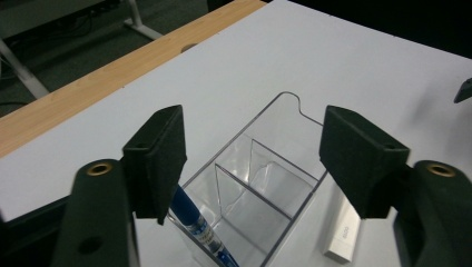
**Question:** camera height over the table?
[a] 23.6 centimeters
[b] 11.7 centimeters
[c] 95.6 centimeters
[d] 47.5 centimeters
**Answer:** a

